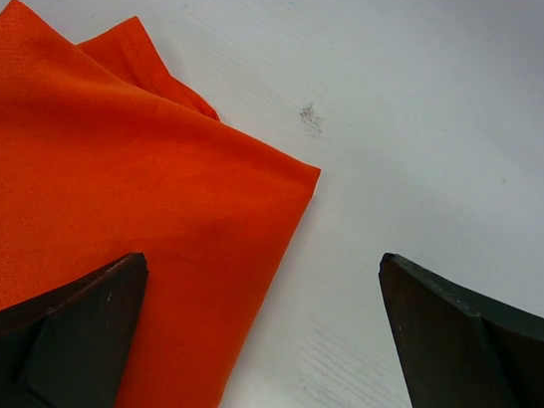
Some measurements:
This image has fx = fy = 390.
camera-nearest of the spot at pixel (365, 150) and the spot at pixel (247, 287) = The spot at pixel (247, 287).
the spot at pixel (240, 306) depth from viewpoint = 177 mm.
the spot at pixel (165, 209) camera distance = 163 mm.
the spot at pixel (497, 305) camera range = 92 mm.
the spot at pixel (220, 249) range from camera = 173 mm.
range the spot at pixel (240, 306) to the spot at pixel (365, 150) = 135 mm.
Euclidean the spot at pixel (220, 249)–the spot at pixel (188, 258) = 16 mm.
